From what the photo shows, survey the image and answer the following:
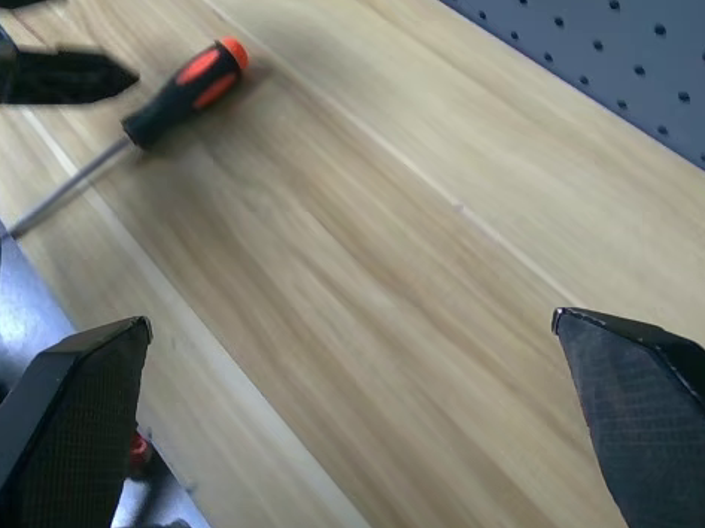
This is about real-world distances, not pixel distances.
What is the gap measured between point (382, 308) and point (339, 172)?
0.083 meters

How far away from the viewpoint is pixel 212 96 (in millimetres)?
346

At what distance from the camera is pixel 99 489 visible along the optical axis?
0.076 m

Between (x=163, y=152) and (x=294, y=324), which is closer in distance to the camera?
(x=294, y=324)

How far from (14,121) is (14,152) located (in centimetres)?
2.6

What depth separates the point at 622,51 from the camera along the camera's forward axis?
30.2 centimetres

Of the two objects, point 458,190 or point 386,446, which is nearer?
point 386,446

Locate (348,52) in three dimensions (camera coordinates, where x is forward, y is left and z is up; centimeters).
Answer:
(36.4, 0.3, 12.9)

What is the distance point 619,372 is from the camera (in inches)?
3.44

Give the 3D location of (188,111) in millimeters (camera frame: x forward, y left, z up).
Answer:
(339, 96, 89)

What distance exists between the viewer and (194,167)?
0.335 m

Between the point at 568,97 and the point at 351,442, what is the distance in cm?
22.2

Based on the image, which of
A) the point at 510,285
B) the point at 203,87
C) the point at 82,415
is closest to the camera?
the point at 82,415

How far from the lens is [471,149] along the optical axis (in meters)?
0.326

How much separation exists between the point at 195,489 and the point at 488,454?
0.131 meters

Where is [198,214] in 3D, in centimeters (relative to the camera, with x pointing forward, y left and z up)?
(32.1, 8.5, 2.8)

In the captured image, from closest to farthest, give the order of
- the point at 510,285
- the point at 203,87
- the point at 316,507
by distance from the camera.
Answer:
the point at 316,507, the point at 510,285, the point at 203,87

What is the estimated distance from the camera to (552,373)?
271 millimetres

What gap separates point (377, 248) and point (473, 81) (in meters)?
0.120

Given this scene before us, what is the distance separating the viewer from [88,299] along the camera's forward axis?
0.303 metres

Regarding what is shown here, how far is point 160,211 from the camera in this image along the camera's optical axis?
323 mm

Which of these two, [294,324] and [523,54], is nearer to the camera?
[294,324]

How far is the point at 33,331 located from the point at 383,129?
3.066ft
